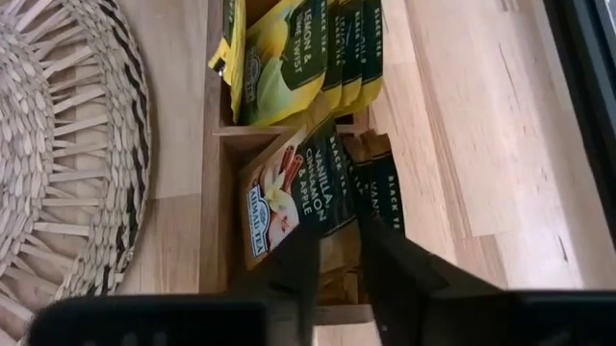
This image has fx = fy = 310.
[request] teleop check: sideways distance from claw to the upright tea at 299,187 in cm?
[reply] 1.6 left
[request] Estimate the distance from the camera to the upright tea at 299,187. Report lengths in cm.
[reply] 12.8
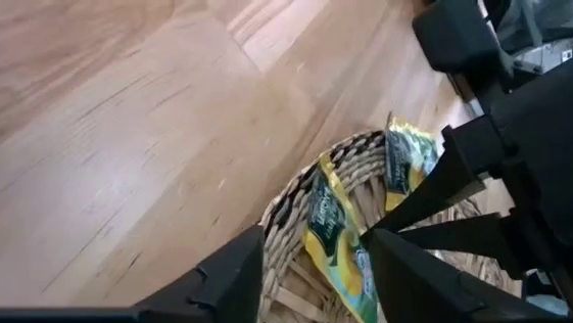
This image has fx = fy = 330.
[request] teleop check: sideways distance from claw to the yellow sachet at 338,245 in cm?
[reply] 1.2 right
[request] Estimate the distance from the camera to the yellow sachet at 338,245. Report lengths in cm.
[reply] 16.9
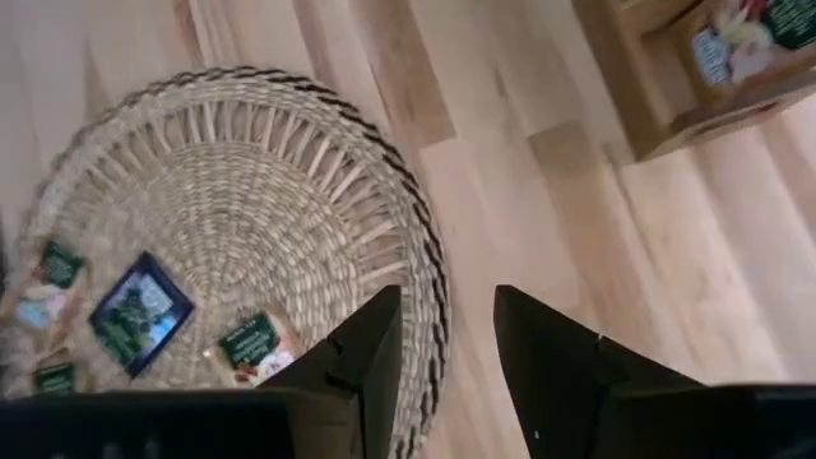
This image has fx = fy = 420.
[request] teleop check: sideways distance from claw to the dark blue sachet at 140,313 in cm?
[reply] 22.1 left
[request] Estimate the distance from the camera to the box at 714,77. Report lengths in cm.
[reply] 24.2
